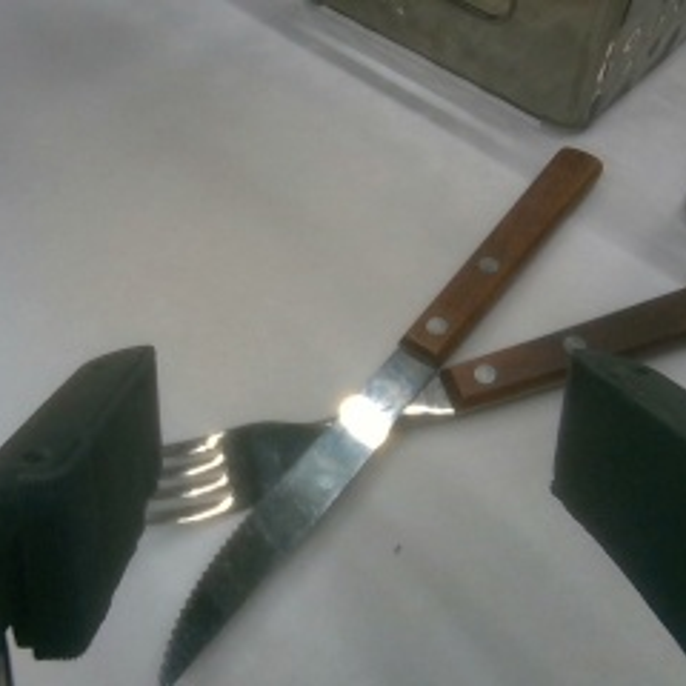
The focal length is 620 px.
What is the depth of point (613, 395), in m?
0.08
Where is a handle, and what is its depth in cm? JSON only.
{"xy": [455, 310], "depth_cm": 18.3}
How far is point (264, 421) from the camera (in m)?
0.18
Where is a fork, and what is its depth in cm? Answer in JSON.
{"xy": [221, 467], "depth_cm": 17.6}
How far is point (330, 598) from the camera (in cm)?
15.6
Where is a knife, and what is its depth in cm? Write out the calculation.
Position in the image: (275, 527)
Endpoints: (351, 397), (390, 430)
Apparent size = sqrt((390 - 351)**2 + (430 - 397)**2) = 51 px
Real size ~ 1.4 cm
Depth = focal length * real size / apparent size = 620 * 1.4 / 51 = 17.0 cm
